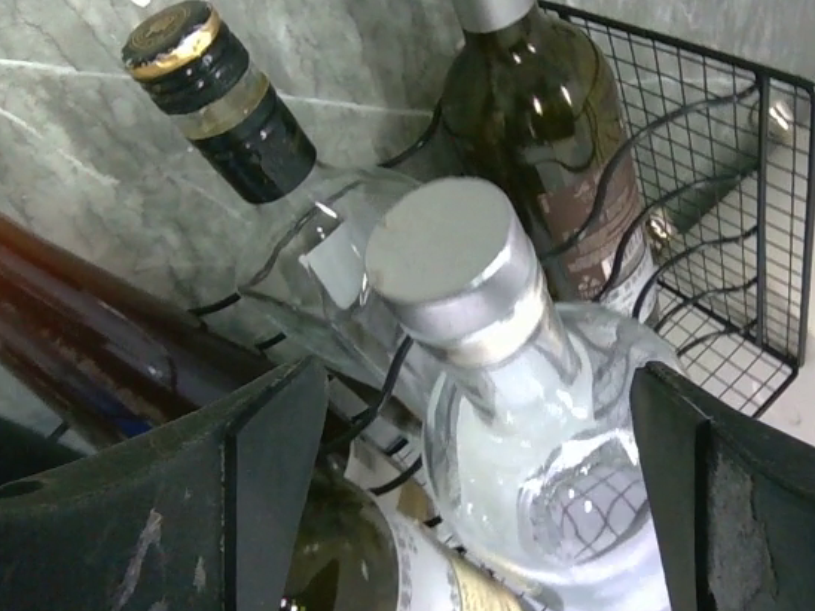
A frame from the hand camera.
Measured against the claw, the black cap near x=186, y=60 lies left.
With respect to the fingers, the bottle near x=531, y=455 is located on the right.
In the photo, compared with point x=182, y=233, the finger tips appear lower.
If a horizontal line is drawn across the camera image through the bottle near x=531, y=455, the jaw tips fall above it.
